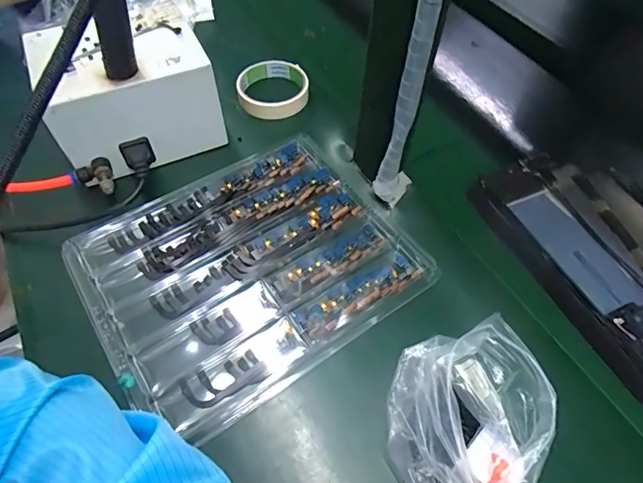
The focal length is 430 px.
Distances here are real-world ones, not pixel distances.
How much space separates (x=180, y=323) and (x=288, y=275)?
4.02 inches

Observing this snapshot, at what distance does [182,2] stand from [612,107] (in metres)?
0.81

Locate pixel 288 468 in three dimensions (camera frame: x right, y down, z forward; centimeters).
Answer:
(-2.4, 16.5, 31.4)

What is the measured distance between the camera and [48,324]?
46.2cm

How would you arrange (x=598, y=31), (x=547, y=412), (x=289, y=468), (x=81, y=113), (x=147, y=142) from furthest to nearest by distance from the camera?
(x=598, y=31) > (x=147, y=142) > (x=81, y=113) > (x=289, y=468) > (x=547, y=412)

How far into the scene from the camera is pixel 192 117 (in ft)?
1.45

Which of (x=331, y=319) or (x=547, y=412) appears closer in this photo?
(x=547, y=412)

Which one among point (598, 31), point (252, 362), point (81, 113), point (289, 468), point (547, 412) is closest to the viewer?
point (547, 412)

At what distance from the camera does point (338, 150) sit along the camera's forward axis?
492 mm

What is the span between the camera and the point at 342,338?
1.200ft

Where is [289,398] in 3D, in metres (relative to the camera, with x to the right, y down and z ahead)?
(-0.025, 0.123, 0.338)

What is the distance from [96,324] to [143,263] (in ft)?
0.22

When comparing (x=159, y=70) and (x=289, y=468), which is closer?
(x=289, y=468)

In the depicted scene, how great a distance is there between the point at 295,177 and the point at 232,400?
0.23 m

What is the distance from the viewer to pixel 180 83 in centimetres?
40.8

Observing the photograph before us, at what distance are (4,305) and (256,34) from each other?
1.970ft

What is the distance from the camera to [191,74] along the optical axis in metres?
0.41

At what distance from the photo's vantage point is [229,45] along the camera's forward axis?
0.65m

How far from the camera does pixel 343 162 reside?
18.74 inches

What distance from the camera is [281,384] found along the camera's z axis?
13.43 inches

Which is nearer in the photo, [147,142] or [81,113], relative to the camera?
[81,113]

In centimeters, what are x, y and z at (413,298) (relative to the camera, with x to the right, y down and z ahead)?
(8.2, 5.1, 38.8)

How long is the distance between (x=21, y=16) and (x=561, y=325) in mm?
728
